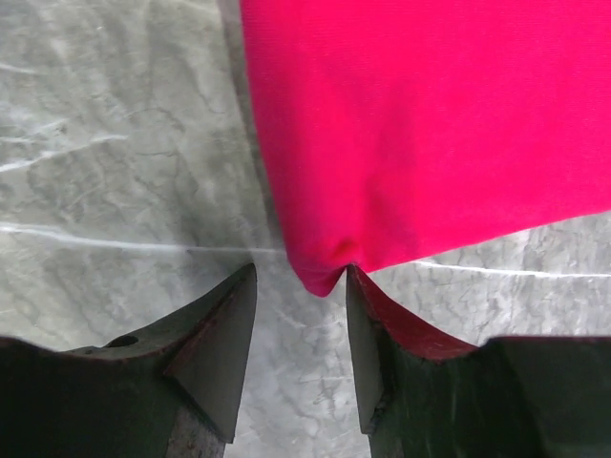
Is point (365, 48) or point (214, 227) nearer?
point (365, 48)

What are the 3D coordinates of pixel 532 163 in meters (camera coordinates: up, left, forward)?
(0.026, -0.092, 0.155)

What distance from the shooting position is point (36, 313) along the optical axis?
0.133m

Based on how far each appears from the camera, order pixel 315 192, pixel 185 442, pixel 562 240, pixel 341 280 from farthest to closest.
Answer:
pixel 562 240 → pixel 341 280 → pixel 315 192 → pixel 185 442

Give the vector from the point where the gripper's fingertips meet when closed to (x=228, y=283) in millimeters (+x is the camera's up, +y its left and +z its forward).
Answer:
(0, 22, -27)

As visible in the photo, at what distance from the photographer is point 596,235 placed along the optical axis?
0.207 meters

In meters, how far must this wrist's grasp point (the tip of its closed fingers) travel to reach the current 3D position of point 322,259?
0.011

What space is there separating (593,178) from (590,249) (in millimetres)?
63

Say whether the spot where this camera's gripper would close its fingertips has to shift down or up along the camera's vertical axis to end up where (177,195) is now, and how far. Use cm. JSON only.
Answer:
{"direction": "up", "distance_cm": 2.9}

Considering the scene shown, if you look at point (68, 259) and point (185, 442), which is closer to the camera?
point (185, 442)

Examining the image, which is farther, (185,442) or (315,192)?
(315,192)

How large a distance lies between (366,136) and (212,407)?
3.78 inches

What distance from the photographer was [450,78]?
5.01 inches

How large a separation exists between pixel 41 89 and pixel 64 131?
0.012 metres

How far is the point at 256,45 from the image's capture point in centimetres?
11.0

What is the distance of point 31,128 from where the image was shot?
10.7 cm

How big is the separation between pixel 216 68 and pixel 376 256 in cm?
9.5

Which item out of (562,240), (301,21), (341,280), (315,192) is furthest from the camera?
(562,240)

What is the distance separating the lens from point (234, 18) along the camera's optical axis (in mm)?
109

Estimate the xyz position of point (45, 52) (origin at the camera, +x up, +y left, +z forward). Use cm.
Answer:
(4.7, 7.2, 10.0)

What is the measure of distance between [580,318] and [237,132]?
251 millimetres

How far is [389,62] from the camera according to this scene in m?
0.120

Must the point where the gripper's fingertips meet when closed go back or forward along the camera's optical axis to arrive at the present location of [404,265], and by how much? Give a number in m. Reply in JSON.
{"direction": "forward", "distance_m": 0.026}

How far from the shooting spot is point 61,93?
0.105 meters

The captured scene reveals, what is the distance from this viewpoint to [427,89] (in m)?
0.127

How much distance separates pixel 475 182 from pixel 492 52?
0.049 metres

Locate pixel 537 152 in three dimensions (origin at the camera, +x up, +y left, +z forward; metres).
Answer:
(0.031, -0.093, 0.153)
